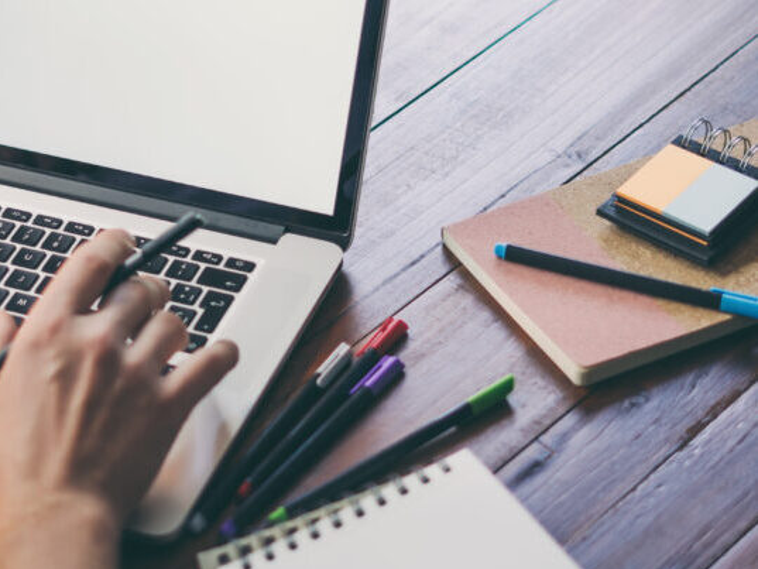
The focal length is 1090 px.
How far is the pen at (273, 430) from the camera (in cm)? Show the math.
Edge pixels: (352, 347), (187, 530)
Physical size across the view ~ 15.9 cm
Size in the image = sqrt((352 - 187)**2 + (530 - 347)**2) = 246 px
Depth = focal length * physical size / size in the image = 1090 * 15.9 / 246 = 70.5 cm
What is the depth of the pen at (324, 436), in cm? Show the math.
Edge pixels: (401, 360), (223, 537)
Physical size across the view ~ 16.1 cm
Size in the image = sqrt((401 - 223)**2 + (537 - 360)**2) = 251 px
Depth = focal length * physical size / size in the image = 1090 * 16.1 / 251 = 69.9 cm
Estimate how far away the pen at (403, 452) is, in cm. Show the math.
Edge pixels: (274, 523), (514, 383)
Physical size across the view ~ 17.5 cm
Size in the image = sqrt((514 - 274)**2 + (523 - 383)**2) = 278 px
Depth = focal length * physical size / size in the image = 1090 * 17.5 / 278 = 68.6 cm
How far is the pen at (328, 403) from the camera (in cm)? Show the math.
Edge pixels: (235, 494), (407, 324)
Physical size across the view ~ 16.0 cm
Size in the image = sqrt((407 - 235)**2 + (494 - 324)**2) = 242 px
Depth = focal length * physical size / size in the image = 1090 * 16.0 / 242 = 72.1 cm
